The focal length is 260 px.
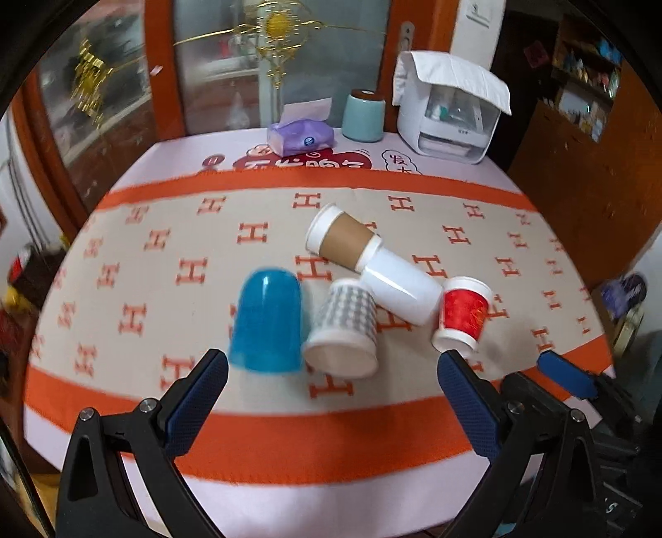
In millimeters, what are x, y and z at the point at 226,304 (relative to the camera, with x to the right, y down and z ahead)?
(-127, 29, 295)

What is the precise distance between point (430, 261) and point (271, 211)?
0.862ft

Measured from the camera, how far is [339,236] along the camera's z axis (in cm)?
30.4

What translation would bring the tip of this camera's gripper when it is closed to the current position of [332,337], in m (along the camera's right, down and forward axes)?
(0.003, 0.013, 0.083)

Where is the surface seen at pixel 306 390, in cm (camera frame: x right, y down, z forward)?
(-2.4, 11.3, 24.5)

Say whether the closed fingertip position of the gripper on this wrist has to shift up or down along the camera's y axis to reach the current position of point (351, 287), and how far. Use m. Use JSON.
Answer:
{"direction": "up", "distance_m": 0.028}

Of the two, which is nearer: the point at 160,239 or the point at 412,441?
the point at 412,441

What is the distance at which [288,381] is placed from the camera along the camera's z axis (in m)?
0.249

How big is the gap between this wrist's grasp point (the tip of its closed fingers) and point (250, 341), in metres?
0.109

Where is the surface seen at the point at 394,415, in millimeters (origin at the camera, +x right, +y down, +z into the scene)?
(68, 140, 234)

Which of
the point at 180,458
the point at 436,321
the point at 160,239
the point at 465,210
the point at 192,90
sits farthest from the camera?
the point at 192,90

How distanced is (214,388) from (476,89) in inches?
27.92

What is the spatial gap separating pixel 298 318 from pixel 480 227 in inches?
15.59

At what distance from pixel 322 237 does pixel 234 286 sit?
0.128m

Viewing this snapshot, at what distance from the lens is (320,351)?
230 mm

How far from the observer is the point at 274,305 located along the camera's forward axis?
0.238 metres

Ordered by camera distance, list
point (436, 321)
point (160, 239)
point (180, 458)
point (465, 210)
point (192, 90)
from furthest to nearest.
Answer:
point (192, 90)
point (465, 210)
point (160, 239)
point (436, 321)
point (180, 458)

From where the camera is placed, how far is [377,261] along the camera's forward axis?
280 mm

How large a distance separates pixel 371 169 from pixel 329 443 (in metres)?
0.501

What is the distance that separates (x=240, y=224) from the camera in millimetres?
377

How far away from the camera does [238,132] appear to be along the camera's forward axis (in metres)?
0.608

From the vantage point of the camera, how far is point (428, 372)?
0.264 meters

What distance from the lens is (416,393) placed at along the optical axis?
0.816ft

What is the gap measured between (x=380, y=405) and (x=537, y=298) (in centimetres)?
34.4

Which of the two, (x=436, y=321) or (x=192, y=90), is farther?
(x=192, y=90)

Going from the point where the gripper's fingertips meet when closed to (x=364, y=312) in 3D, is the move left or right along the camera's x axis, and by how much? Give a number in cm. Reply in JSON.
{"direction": "right", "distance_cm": 3.3}

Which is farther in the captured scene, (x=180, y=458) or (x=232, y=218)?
(x=232, y=218)
